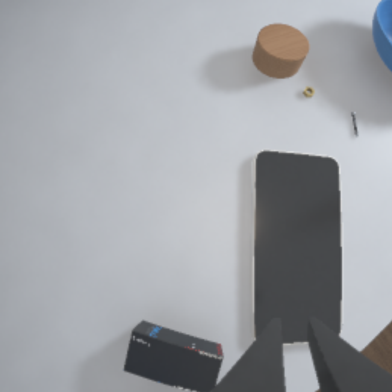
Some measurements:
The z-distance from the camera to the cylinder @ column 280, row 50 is 23.1 cm.
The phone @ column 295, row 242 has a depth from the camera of 21.5 cm.
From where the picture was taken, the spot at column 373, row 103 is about 25.1 cm away.
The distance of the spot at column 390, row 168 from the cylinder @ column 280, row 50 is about 15.3 cm.
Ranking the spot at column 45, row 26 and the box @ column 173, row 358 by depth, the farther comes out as the spot at column 45, row 26.
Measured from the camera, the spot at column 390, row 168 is 23.5 cm away.
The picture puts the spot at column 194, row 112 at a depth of 25.1 cm.
